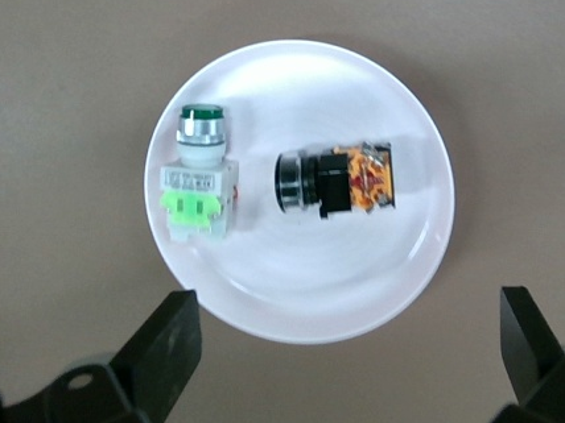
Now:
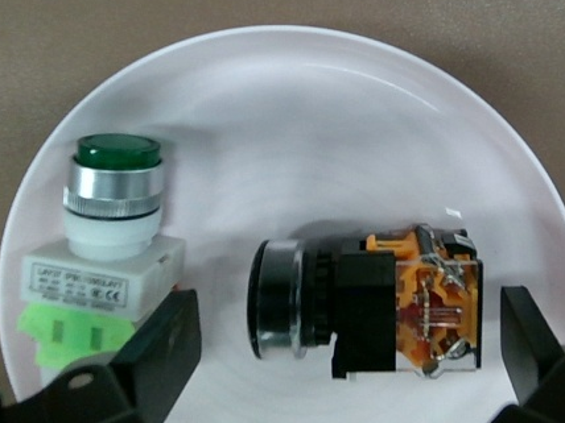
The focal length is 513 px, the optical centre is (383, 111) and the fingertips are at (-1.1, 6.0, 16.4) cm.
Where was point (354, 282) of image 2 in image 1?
[327, 170]
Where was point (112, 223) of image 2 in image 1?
[203, 147]
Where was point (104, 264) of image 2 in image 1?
[201, 168]
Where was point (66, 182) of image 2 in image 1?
[178, 128]
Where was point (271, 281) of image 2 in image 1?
[285, 173]
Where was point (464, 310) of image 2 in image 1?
[384, 178]
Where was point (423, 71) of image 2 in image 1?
[360, 61]
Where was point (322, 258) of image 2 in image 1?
[311, 160]
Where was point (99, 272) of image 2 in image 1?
[199, 172]
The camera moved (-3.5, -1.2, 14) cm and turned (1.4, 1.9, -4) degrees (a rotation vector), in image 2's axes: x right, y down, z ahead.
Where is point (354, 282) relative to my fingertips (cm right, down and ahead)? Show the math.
Match in image 1: (327, 170)
Lens distortion: small
With the camera's turn undone = (327, 170) rotated by (-1.4, -1.9, 4) degrees = (305, 178)
Disparity in y = 178 - 282 = -104 px
Pixels from centre = 178 - 111 = 67 px
Depth = (focal length * move down - pixels from centre * move ahead) / disparity = (513 * (-1.2) - 67 * 14) / (-104) = (-615.6 - 938) / (-104) = -1553.6 / (-104) = 14.9 cm
Right of the camera = (x - centre x) * depth / focal length = (354 - 383) * 14.9 / 513 = -0.8 cm
Down from the camera = (y - centre y) * depth / focal length = (282 - 111) * 14.9 / 513 = 5.0 cm
From the fingertips = (right, down, depth) - fingertips = (-0.8, 5.0, 14.9) - (-1.1, 6.0, 16.4) = (0.3, -1.0, -1.5) cm
Is that point where the fingertips would close? maybe
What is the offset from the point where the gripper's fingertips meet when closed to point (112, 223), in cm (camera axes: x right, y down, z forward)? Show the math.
Match in image 1: (203, 147)
Lens distortion: small
With the camera's turn undone = (203, 147) rotated by (-1.4, -1.9, 4) degrees = (181, 147)
Disparity in y = 147 - 223 = -76 px
Pixels from centre = 147 - 111 = 36 px
Depth = (focal length * move down - pixels from centre * move ahead) / disparity = (513 * (-1.2) - 36 * 14) / (-76) = (-615.6 - 504) / (-76) = -1119.6 / (-76) = 14.7 cm
Right of the camera = (x - centre x) * depth / focal length = (112 - 383) * 14.7 / 513 = -7.8 cm
Down from the camera = (y - centre y) * depth / focal length = (223 - 111) * 14.7 / 513 = 3.2 cm
From the fingertips = (right, down, depth) - fingertips = (-7.8, 3.2, 14.7) - (-1.1, 6.0, 16.4) = (-6.7, -2.8, -1.7) cm
Is that point where the fingertips would close? no
